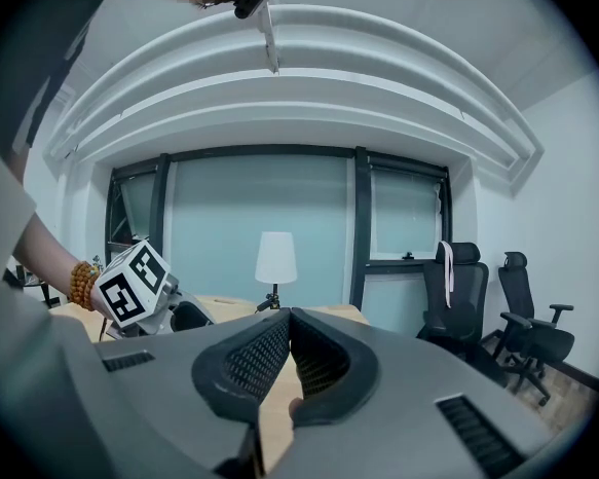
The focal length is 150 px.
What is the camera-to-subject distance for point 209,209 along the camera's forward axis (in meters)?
1.076

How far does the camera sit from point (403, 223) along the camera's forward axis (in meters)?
1.134

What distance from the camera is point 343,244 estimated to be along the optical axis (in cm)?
112.8

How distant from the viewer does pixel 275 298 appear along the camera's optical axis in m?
0.586

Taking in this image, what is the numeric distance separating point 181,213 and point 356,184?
139.8cm

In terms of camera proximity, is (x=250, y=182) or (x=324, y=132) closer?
(x=324, y=132)

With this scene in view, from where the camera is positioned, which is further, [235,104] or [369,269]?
[369,269]

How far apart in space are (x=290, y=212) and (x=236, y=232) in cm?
42.5

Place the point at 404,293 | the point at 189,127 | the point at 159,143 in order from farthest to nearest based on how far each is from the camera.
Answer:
the point at 404,293, the point at 159,143, the point at 189,127

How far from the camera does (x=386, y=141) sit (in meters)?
0.881

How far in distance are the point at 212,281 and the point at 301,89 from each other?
4.852 feet

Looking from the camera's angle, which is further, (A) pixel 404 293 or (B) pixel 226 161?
(A) pixel 404 293

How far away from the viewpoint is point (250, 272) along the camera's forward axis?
111.7 centimetres

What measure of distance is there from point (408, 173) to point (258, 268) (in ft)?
4.383

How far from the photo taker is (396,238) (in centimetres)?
114.1

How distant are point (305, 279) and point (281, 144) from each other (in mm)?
1012

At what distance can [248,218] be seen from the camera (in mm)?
1091

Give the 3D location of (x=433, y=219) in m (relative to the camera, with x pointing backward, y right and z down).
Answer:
(-1.143, 1.184, -0.162)

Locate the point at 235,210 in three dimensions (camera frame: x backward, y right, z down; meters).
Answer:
(-1.084, -0.472, -0.216)

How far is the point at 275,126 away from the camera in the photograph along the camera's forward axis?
2.648ft

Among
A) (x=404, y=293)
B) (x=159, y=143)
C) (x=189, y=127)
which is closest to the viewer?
(x=189, y=127)

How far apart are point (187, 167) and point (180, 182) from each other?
0.477 feet

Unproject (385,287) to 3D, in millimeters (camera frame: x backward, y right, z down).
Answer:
(-1171, 705, 393)
